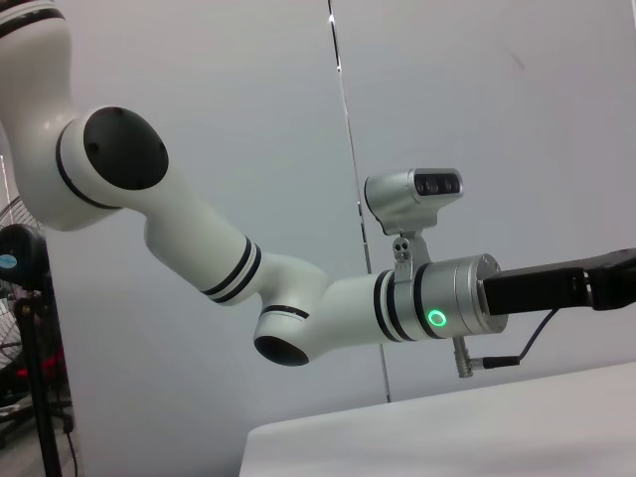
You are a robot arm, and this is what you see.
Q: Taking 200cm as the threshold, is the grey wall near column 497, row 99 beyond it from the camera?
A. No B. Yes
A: A.
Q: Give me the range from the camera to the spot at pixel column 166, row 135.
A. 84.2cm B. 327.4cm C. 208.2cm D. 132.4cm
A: A.
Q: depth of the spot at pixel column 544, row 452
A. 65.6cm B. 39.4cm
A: A.
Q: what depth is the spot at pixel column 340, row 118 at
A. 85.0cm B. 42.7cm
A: A.
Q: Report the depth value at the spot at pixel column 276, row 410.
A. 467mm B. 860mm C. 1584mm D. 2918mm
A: B.
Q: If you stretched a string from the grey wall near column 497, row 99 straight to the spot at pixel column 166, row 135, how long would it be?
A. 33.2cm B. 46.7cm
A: B.
